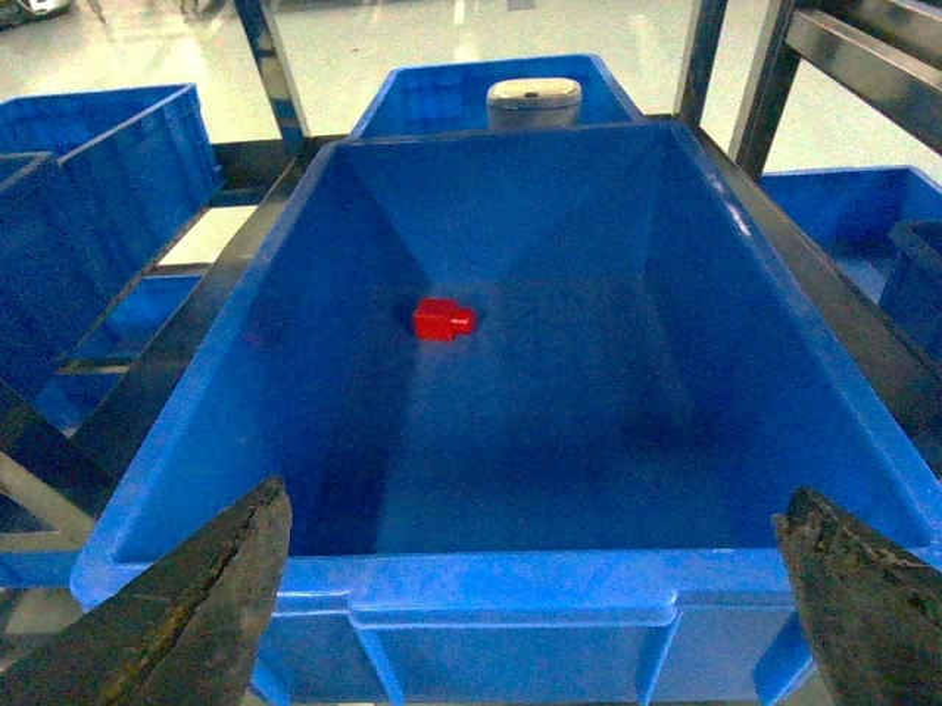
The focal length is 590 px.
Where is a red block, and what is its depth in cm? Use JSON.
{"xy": [440, 319], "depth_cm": 59.6}
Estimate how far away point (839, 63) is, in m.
0.708
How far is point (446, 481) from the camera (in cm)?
47.4
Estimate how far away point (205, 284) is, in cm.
65.2
